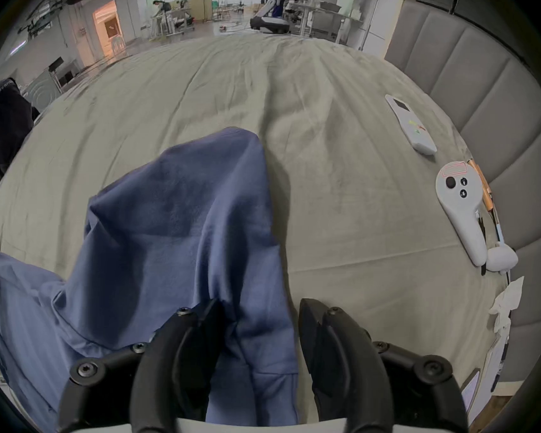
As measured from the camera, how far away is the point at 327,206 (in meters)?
0.13

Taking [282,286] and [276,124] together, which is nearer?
[282,286]

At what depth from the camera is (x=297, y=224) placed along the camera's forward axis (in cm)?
12.1

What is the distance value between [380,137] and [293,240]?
0.558 ft

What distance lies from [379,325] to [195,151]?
194 mm

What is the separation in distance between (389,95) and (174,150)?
1.192ft

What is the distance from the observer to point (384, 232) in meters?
0.13

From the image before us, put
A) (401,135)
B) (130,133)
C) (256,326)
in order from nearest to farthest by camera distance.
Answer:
(256,326)
(130,133)
(401,135)

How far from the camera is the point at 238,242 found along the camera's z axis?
0.378ft

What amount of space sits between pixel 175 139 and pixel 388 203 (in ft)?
0.67

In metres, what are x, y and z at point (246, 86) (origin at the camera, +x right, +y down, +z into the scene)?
(-0.029, -0.170, 0.195)

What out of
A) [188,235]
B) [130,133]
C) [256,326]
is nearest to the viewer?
[256,326]

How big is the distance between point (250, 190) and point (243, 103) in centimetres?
12.1

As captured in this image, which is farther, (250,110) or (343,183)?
(250,110)

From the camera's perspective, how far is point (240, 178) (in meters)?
0.13

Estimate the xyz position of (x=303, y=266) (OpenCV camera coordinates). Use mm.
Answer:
(21, 31, 110)

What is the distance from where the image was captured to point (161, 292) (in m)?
0.10

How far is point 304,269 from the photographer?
0.11 meters

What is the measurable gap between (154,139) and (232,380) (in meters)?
0.21

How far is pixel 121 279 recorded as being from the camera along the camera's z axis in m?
0.10

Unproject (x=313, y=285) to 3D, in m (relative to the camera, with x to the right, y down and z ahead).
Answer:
(0.027, 0.043, 0.106)

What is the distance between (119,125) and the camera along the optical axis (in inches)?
6.13

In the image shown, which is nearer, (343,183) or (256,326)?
(256,326)
